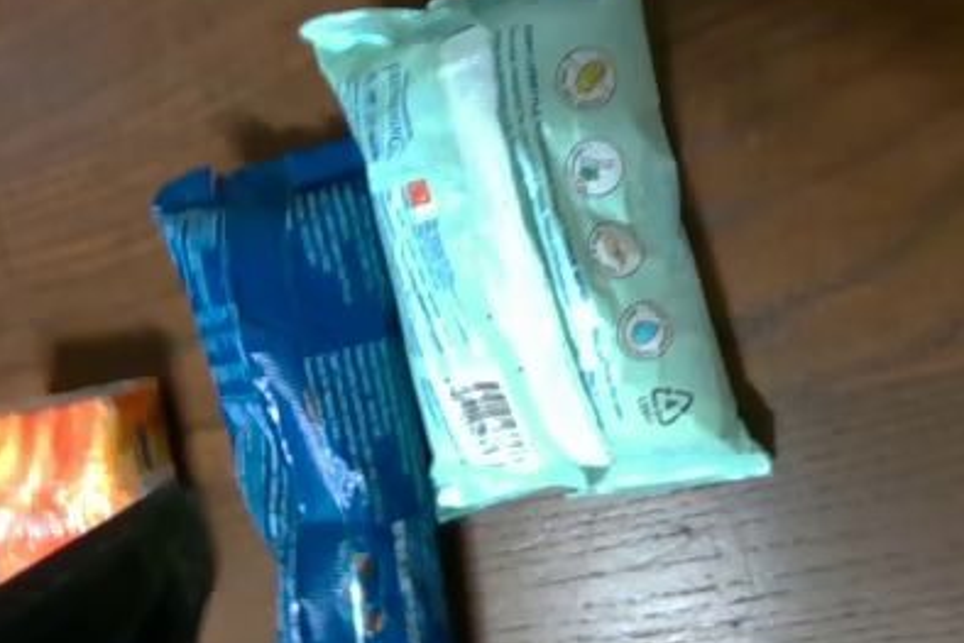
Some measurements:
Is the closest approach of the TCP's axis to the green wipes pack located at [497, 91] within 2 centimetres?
No

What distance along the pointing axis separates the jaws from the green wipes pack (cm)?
9.1 centimetres

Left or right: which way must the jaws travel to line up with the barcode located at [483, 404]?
Left

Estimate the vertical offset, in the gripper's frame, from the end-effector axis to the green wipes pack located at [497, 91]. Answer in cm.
Up by 3.2 centimetres

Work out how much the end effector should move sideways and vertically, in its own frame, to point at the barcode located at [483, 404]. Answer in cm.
Left by 2.1 centimetres, down by 4.0 centimetres

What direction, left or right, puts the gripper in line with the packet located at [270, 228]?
Left

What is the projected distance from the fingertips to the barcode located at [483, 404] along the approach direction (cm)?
8.2 centimetres

